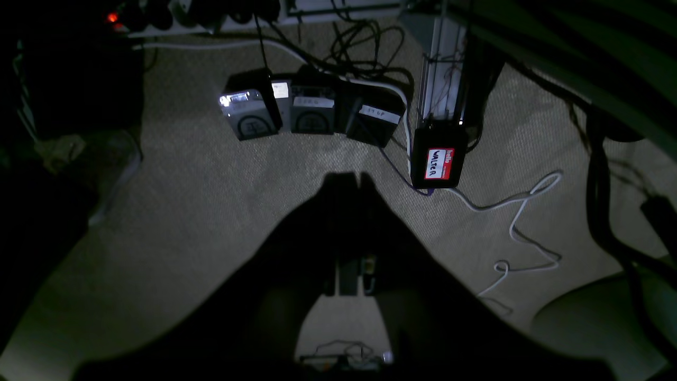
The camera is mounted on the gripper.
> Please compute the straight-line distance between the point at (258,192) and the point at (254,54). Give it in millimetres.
They're about 350 millimetres apart.
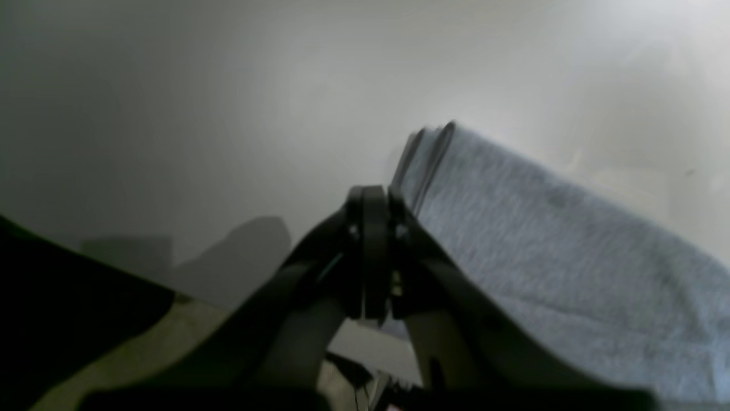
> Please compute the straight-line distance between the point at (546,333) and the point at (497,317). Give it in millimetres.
They're about 193 millimetres apart.
